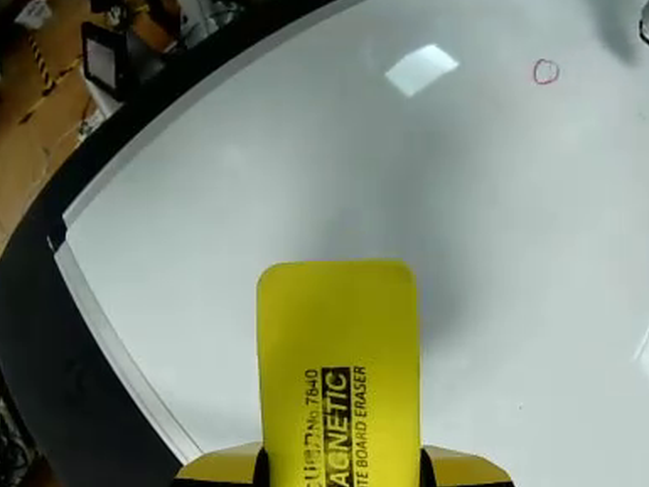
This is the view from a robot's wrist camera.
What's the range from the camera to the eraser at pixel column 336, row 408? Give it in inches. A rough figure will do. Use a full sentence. Along the camera's viewing axis, the eraser at pixel column 336, row 408 is 3 in out.
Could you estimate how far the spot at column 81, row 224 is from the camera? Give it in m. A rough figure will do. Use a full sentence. The depth of the spot at column 81, row 224 is 0.22 m.
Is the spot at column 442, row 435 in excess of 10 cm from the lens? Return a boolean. true
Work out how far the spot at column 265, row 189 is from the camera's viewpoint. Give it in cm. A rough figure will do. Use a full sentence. The camera sees the spot at column 265, row 189 at a depth of 21 cm.
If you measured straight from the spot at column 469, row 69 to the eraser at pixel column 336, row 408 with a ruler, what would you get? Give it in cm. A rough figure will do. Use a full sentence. Taking depth into account, the spot at column 469, row 69 and the eraser at pixel column 336, row 408 are 25 cm apart.
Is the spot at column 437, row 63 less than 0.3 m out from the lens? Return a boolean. true
